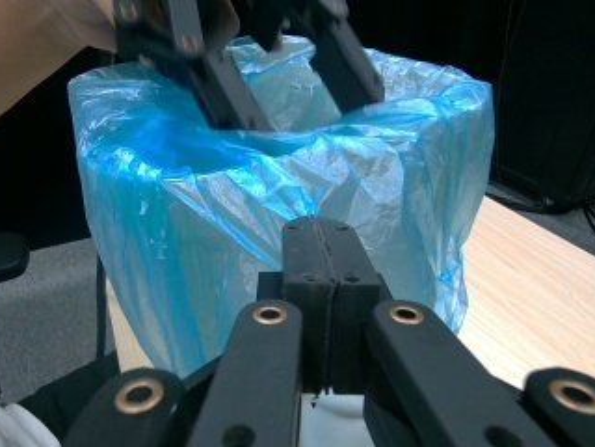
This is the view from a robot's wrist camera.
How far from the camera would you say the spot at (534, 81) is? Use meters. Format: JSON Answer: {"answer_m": 1.556}
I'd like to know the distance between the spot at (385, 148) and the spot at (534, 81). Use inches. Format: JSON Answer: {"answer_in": 68.4}
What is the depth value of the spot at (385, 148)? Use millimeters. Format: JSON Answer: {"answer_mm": 138}
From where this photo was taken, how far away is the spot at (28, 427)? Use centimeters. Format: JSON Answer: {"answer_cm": 39.3}
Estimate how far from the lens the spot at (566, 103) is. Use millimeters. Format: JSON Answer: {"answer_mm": 1521}
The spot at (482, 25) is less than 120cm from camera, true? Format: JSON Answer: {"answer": false}
